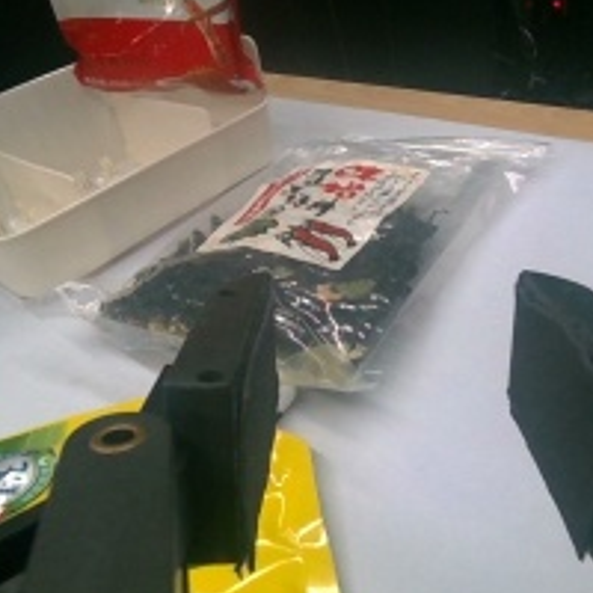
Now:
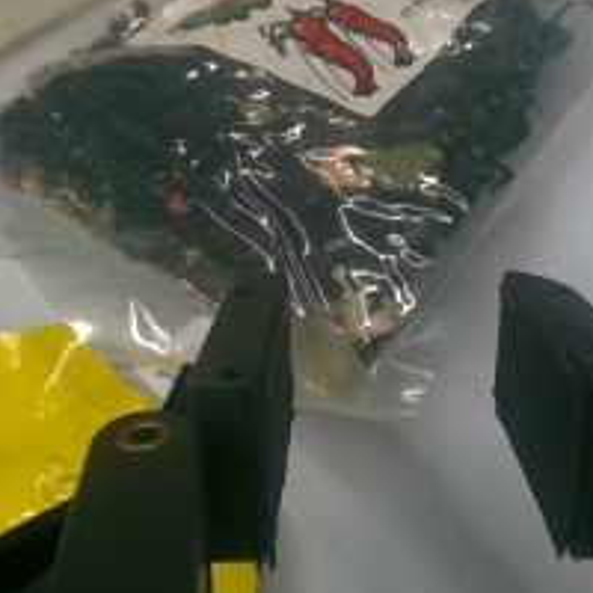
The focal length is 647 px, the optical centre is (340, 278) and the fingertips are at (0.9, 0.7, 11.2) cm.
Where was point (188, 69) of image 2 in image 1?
[240, 258]
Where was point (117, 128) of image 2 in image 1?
[205, 289]
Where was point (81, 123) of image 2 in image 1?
[185, 289]
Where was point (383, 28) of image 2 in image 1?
[339, 230]
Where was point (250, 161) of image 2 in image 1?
[281, 295]
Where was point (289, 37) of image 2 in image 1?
[291, 238]
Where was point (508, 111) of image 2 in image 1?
[406, 262]
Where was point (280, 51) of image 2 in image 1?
[288, 245]
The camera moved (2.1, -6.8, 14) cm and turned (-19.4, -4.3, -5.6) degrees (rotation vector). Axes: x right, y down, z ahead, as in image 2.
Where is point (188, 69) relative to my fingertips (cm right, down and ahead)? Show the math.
Same point in image 1: (240, 258)
Lens distortion: small
Corrected for the turn = (240, 258) rotated by (19.4, 4.3, 5.6) degrees = (298, 21)
Disparity in x = 298 - 188 = 110 px
Pixels from centre = 298 - 340 = -42 px
Depth = (focal length × move right - pixels from centre × move ahead) / disparity = (647 × 2.1 - (-42) × 14) / 110 = (1358.7 - (-588)) / 110 = 1946.7 / 110 = 17.7 cm
Right of the camera = (x - centre x) × depth / focal length = (188 - 340) × 17.7 / 647 = -4.2 cm
Down from the camera = (y - centre y) × depth / focal length = (69 - 278) × 17.7 / 647 = -5.7 cm
From the fingertips = (right, down, depth) - fingertips = (-4.2, -5.7, 17.7) - (0.9, 0.7, 11.2) = (-5.1, -6.4, 6.5) cm
Would closing now pinch that exact spot? no
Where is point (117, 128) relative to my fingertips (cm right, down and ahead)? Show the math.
Same point in image 1: (205, 289)
Lens distortion: small
Corrected for the turn = (205, 289) rotated by (19.4, 4.3, 5.6) degrees = (260, 52)
Disparity in x = 260 - 117 = 143 px
Pixels from centre = 260 - 340 = -80 px
Depth = (focal length × move right - pixels from centre × move ahead) / disparity = (647 × 2.1 - (-80) × 14) / 143 = (1358.7 - (-1120)) / 143 = 2478.7 / 143 = 17.3 cm
Right of the camera = (x - centre x) × depth / focal length = (117 - 340) × 17.3 / 647 = -6.0 cm
Down from the camera = (y - centre y) × depth / focal length = (128 - 278) × 17.3 / 647 = -4.0 cm
From the fingertips = (right, down, depth) - fingertips = (-6.0, -4.0, 17.3) - (0.9, 0.7, 11.2) = (-6.9, -4.7, 6.1) cm
Would closing now pinch that exact spot? no
